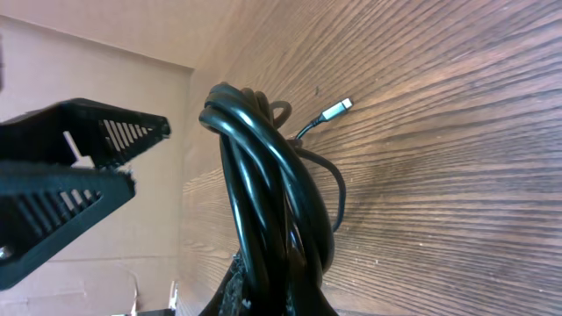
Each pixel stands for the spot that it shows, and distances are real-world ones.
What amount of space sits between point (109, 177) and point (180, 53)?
79.3 centimetres

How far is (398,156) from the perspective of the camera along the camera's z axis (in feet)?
0.696

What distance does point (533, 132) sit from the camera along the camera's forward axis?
0.468 feet

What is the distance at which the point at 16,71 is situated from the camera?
0.738 meters

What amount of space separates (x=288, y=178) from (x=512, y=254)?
14.5 centimetres

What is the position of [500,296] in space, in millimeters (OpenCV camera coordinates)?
(116, 74, 148)

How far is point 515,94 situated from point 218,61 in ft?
2.067

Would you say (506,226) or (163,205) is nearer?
(506,226)

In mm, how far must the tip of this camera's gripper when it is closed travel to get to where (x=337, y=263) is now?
182

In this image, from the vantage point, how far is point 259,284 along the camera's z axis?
0.067m

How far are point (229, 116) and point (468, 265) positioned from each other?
0.166 meters

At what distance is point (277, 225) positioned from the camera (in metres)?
0.074

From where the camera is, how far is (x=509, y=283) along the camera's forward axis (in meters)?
0.145

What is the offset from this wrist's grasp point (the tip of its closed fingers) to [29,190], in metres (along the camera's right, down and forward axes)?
(-0.113, -0.019, 0.034)

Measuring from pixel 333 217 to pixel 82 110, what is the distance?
22.9 centimetres

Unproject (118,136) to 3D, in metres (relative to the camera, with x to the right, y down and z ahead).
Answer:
(-0.131, -0.016, 0.231)

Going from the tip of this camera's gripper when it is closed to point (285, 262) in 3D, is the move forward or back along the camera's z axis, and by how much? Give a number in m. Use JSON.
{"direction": "back", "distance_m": 0.021}

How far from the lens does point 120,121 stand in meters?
0.226

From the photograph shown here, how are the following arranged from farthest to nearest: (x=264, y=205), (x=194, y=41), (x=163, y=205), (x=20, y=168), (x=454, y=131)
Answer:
(x=163, y=205) → (x=194, y=41) → (x=454, y=131) → (x=20, y=168) → (x=264, y=205)

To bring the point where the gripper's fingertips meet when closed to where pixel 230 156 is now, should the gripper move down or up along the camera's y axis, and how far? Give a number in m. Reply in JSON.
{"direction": "up", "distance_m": 0.035}

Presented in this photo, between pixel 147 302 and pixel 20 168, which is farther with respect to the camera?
pixel 147 302

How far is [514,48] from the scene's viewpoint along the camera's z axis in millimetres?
153

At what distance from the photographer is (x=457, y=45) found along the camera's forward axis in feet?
0.592

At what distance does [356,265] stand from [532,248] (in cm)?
12.4

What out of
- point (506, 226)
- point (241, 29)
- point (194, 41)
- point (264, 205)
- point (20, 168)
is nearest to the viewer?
point (264, 205)

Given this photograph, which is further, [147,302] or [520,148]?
[147,302]

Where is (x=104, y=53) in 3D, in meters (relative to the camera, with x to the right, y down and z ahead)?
(-0.523, -0.309, 0.847)
